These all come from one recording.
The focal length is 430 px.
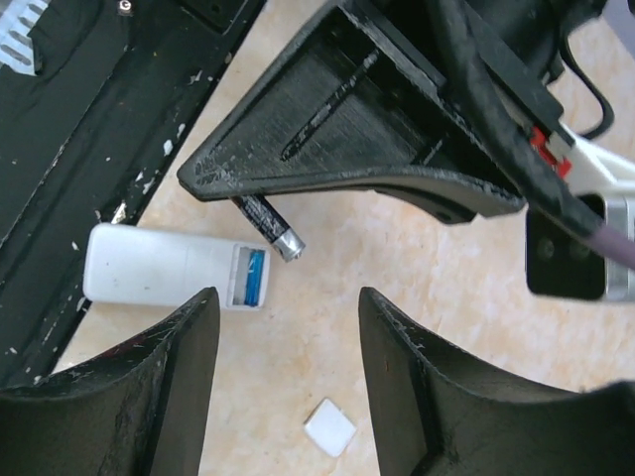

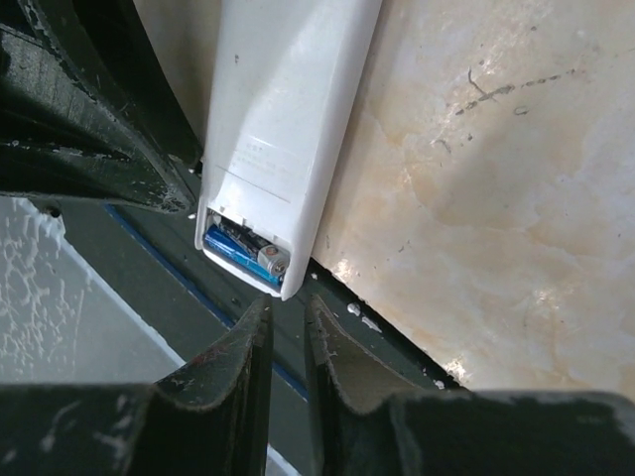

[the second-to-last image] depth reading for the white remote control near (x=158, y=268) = 298 mm
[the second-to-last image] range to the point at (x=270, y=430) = 363 mm
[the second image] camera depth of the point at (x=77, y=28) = 116 mm
